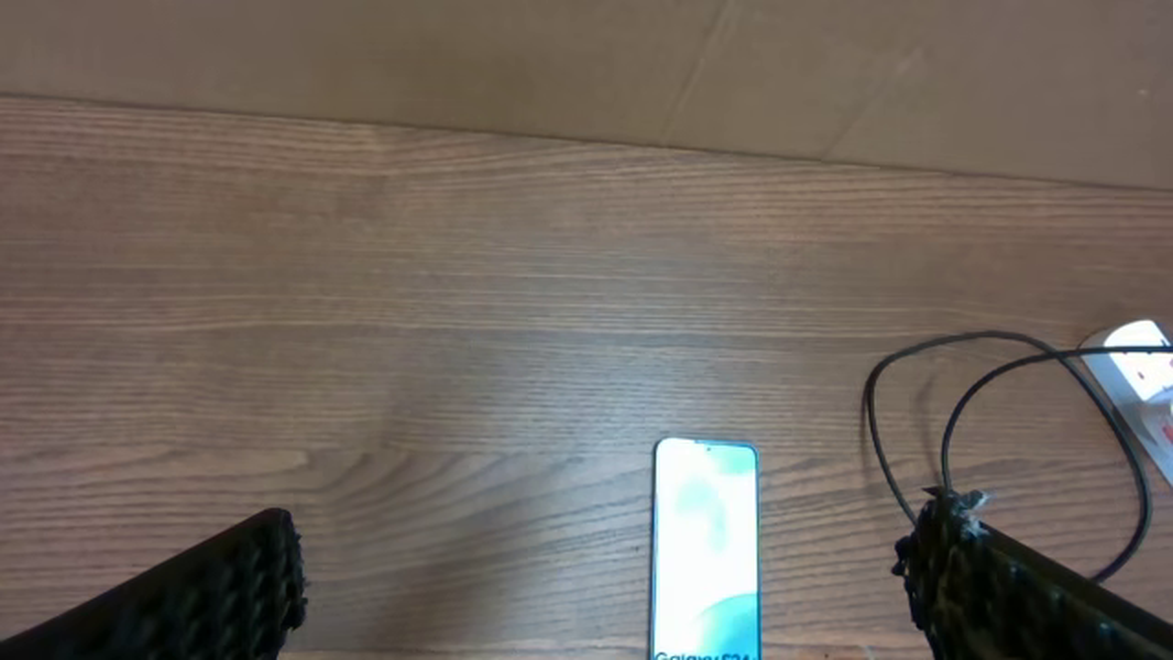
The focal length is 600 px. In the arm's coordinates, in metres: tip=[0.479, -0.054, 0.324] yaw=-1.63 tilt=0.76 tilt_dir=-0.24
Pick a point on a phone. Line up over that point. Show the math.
Phone: at (706, 576)
Where the gripper would land: (504, 516)
Offset right in the picture ≈ 0.139 m
Offset up in the picture ≈ -0.039 m
Picture right, in the arm's axes = (cos(yaw), sin(yaw)) = (cos(-1.63), sin(-1.63)) = (-0.059, -0.998)
Picture up, in the arm's axes = (-sin(yaw), cos(yaw)) = (0.998, -0.059)
Move = offset right * picture right + offset up * picture up = 0.139 * (-0.059, -0.998) + (-0.039) * (0.998, -0.059) = (-0.047, -0.136) m
Goal = tip + move = (0.479, -0.054) + (-0.047, -0.136) = (0.432, -0.190) m
Distance to move = sqrt((-0.047)^2 + (-0.136)^2) = 0.144 m
Lined up to begin with (within 0.02 m)? 0.144 >= 0.02, so no
